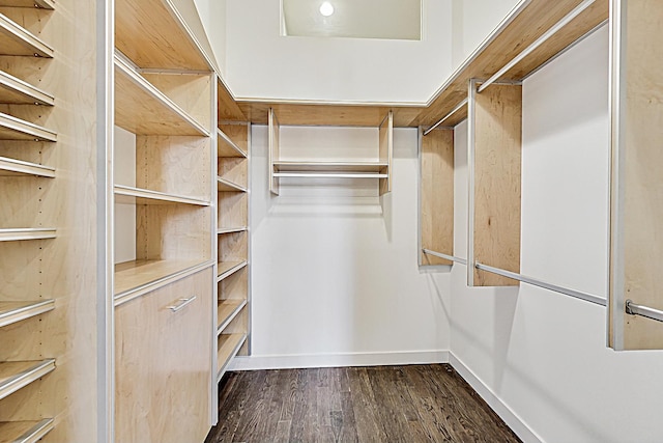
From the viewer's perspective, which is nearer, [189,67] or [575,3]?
[575,3]

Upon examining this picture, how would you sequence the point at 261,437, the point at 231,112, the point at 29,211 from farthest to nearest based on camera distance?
the point at 231,112, the point at 261,437, the point at 29,211

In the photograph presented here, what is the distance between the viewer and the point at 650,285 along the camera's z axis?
1065 millimetres

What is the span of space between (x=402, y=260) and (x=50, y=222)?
2567mm

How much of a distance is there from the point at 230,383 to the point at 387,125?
213cm

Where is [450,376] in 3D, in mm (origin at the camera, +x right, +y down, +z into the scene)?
(874, 1137, 2996)

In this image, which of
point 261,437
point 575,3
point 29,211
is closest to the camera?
point 29,211

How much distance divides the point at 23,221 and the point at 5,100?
296 millimetres

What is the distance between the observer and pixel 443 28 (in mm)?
3135

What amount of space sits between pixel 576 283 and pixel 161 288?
1.67 m

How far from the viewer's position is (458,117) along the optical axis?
288 cm

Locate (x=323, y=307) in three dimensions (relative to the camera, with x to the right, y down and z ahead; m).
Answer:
(-0.06, 0.68, 3.20)

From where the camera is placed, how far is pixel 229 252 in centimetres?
308

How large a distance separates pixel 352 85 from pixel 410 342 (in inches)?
81.1

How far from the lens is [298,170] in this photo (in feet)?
10.3

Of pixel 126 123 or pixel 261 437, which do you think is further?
pixel 261 437

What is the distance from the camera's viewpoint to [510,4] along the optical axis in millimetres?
2289

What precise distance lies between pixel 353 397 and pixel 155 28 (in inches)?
91.7

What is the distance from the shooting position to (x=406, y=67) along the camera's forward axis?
10.2ft

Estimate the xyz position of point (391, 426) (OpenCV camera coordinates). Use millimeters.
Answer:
(337, 1161, 2301)

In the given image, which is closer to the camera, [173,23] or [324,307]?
[173,23]

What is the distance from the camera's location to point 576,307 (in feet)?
5.66

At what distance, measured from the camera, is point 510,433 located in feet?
7.27
